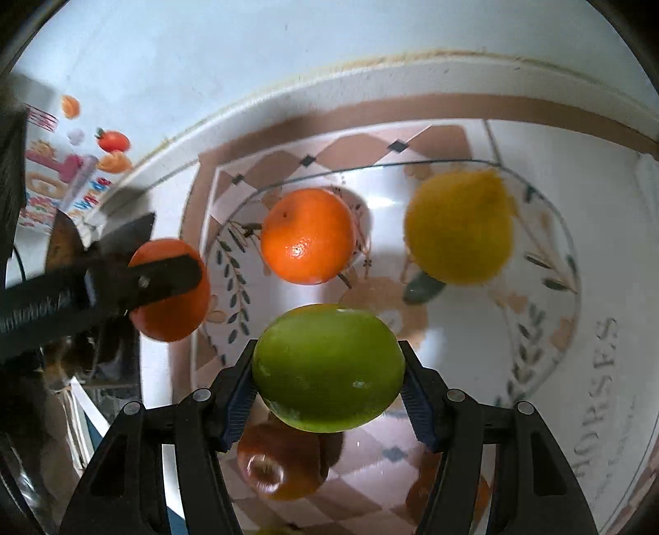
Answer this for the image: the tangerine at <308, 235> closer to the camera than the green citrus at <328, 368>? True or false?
false
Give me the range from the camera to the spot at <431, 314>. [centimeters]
about 15.0 centimeters
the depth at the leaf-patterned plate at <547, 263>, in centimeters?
about 11.6 centimeters
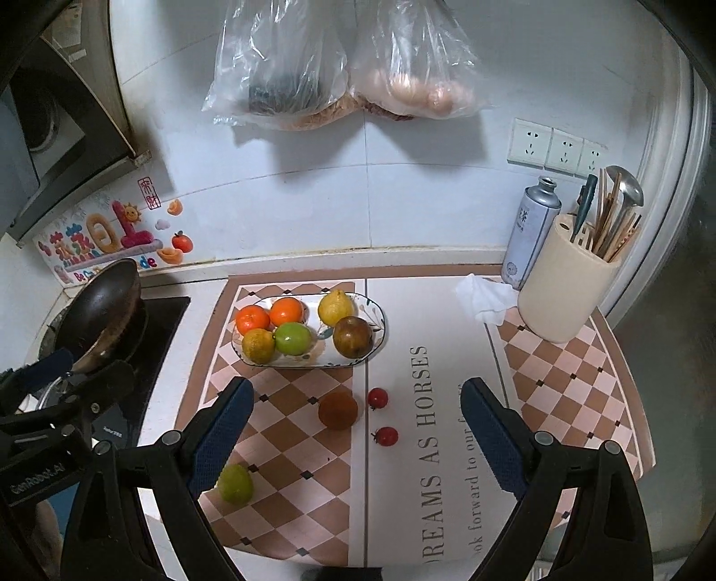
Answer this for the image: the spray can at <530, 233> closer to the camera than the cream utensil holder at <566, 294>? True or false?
false
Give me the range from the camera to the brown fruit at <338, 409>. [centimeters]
about 35.3 centimeters
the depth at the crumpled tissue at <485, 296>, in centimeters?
about 50.6 centimeters
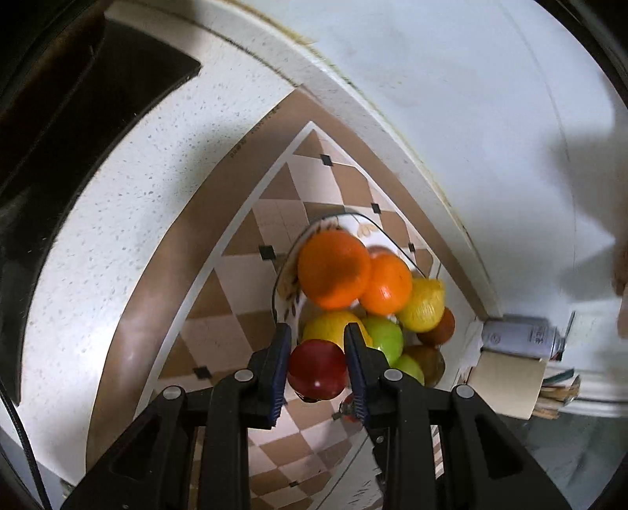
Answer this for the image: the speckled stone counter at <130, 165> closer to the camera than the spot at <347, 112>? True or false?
true
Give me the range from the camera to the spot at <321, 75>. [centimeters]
about 19.4 centimeters
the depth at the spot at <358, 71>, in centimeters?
about 18.5 centimeters
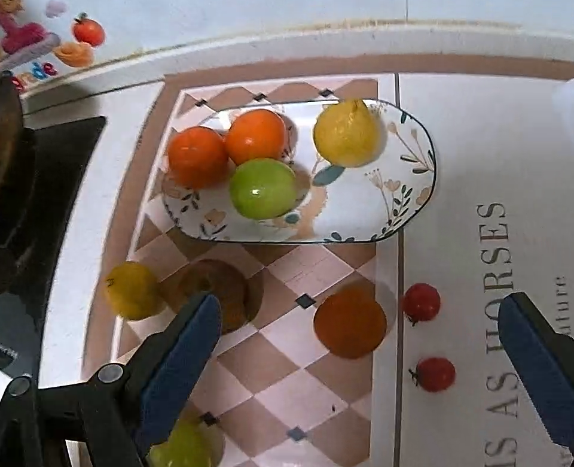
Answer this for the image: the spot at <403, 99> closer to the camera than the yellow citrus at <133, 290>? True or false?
false
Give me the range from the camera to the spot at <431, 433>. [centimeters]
about 25.3 centimeters
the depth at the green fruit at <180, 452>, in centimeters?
about 25.8 centimeters
